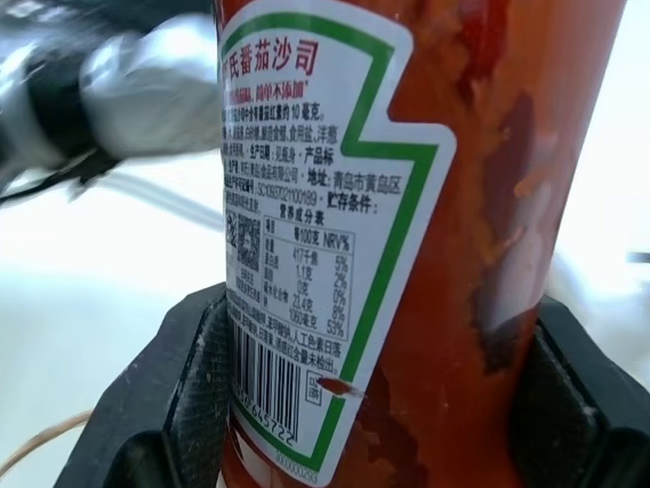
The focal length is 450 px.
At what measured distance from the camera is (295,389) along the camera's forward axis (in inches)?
2.61

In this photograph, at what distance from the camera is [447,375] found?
64mm

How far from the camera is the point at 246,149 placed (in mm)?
66

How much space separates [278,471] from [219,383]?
17 mm

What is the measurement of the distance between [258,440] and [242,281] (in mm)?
26

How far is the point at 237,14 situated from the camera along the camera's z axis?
0.06m

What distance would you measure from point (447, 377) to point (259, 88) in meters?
0.05

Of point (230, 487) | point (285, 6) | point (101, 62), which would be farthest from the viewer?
point (101, 62)

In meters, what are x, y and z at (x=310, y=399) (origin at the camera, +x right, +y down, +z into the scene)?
(-0.002, 0.023, 0.066)

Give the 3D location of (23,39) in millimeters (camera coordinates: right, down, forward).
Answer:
(-147, -100, 214)

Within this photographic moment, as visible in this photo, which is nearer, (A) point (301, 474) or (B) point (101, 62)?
(A) point (301, 474)

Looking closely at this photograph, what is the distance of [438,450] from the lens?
0.07m

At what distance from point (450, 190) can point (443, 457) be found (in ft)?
0.13

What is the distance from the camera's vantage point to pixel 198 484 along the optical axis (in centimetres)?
6.8

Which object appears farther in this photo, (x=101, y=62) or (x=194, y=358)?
(x=101, y=62)

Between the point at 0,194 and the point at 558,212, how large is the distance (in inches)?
11.49

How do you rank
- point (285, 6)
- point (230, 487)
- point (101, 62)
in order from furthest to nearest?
point (101, 62) → point (230, 487) → point (285, 6)

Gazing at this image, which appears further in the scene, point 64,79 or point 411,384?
point 64,79

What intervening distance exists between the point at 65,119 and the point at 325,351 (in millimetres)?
217

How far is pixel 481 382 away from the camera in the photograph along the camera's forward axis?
2.62 inches

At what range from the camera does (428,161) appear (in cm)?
5.6

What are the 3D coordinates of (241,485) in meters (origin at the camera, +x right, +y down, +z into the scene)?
(-0.015, 0.042, 0.078)

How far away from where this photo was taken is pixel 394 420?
6.4cm
